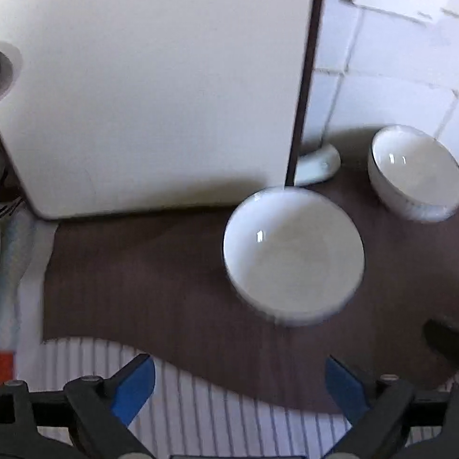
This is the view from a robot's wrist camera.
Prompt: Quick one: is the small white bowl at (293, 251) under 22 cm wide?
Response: Yes.

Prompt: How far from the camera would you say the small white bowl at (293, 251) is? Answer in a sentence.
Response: The depth is 30.9 cm.

